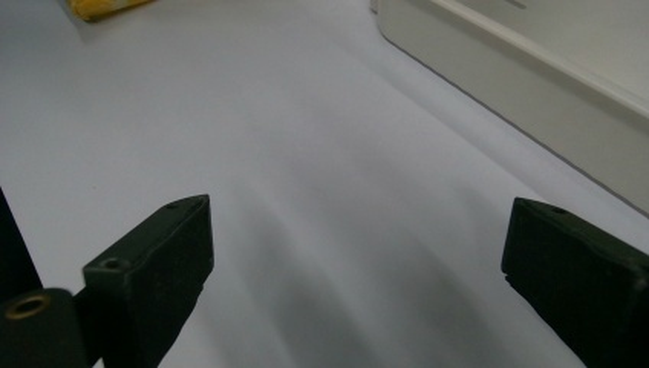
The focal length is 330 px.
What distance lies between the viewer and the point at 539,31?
172mm

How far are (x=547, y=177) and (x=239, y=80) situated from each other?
0.147 meters

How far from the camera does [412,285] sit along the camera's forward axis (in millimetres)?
118

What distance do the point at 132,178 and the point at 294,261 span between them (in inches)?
3.33

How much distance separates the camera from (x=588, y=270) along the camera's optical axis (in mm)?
61

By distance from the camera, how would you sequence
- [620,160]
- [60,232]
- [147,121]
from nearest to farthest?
[620,160] → [60,232] → [147,121]

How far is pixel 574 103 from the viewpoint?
0.378ft

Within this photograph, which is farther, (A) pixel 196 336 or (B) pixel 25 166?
(B) pixel 25 166

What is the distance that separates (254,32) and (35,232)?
0.142 m

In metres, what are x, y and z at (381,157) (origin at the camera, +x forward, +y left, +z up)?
(0.144, -0.025, 0.011)

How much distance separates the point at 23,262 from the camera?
0.135 meters

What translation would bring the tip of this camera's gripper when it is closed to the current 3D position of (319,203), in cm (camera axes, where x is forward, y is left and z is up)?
(2.4, 1.1, -0.1)

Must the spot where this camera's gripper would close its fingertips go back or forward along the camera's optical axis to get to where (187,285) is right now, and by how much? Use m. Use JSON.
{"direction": "back", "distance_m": 0.039}

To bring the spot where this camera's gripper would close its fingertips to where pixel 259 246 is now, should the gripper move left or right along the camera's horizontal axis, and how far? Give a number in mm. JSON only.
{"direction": "left", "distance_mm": 34}

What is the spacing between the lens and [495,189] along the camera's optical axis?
0.132 metres

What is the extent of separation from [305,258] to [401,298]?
0.124 ft

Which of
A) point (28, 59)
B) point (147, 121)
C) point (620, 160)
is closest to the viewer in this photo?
point (620, 160)

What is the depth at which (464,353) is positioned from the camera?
4.23 inches

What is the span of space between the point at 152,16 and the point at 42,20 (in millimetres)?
72

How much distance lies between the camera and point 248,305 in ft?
0.394

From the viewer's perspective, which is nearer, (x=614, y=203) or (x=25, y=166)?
(x=614, y=203)

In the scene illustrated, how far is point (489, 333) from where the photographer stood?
109 millimetres

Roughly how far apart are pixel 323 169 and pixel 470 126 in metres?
0.068

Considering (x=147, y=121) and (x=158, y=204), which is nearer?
(x=158, y=204)

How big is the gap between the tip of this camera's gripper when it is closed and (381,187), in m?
0.029

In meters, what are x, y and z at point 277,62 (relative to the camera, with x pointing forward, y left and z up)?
(0.175, 0.024, 0.064)

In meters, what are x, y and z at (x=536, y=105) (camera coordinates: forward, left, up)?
(0.128, -0.083, 0.031)
